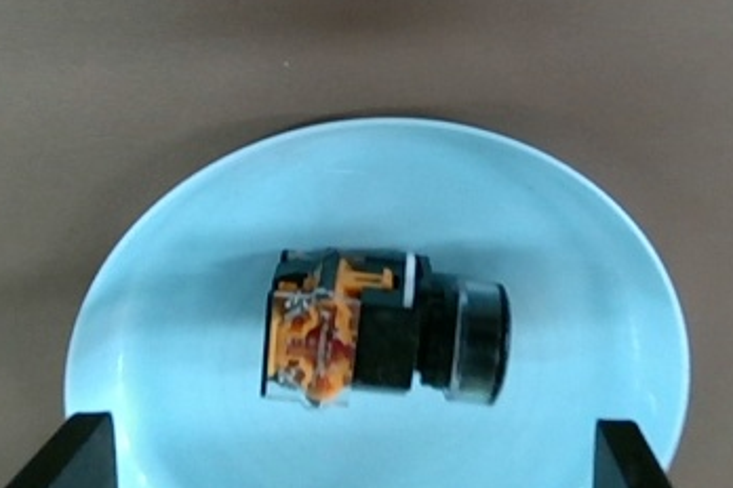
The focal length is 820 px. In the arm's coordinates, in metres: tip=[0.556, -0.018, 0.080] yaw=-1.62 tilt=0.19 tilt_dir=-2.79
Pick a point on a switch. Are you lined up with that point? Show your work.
Switch: pixel (380, 329)
Where the gripper would land: (356, 305)
Error right in the image ≈ 0.006 m
Error up in the image ≈ -0.007 m
Image right, in the arm's axes = (cos(yaw), sin(yaw)) = (cos(-1.62), sin(-1.62)) = (-0.049, -0.999)
Image up, in the arm's axes = (-sin(yaw), cos(yaw)) = (0.999, -0.049)
Move = error right · image right + error up · image up = 0.006 · (-0.049, -0.999) + (-0.007) · (0.999, -0.049) = (-0.007, -0.006) m
Target = tip + move = (0.556, -0.018) + (-0.007, -0.006) = (0.549, -0.024) m
Distance to move = √((-0.007)² + (-0.006)²) = 0.009 m
Lined up (within 0.02 m)? 0.009 < 0.02, so yes
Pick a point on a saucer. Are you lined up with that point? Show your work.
Saucer: pixel (580, 245)
Where the gripper would land: (356, 305)
Error right in the image ≈ 0.068 m
Error up in the image ≈ 0.002 m
Image right, in the arm's axes = (cos(yaw), sin(yaw)) = (cos(-1.62), sin(-1.62)) = (-0.049, -0.999)
Image up, in the arm's axes = (-sin(yaw), cos(yaw)) = (0.999, -0.049)
Move = error right · image right + error up · image up = 0.068 · (-0.049, -0.999) + 0.002 · (0.999, -0.049) = (-0.001, -0.068) m
Target = tip + move = (0.556, -0.018) + (-0.001, -0.068) = (0.555, -0.086) m
Distance to move = √((-0.001)² + (-0.068)²) = 0.068 m
Lined up (within 0.02 m)? 0.068 ≥ 0.02, so no
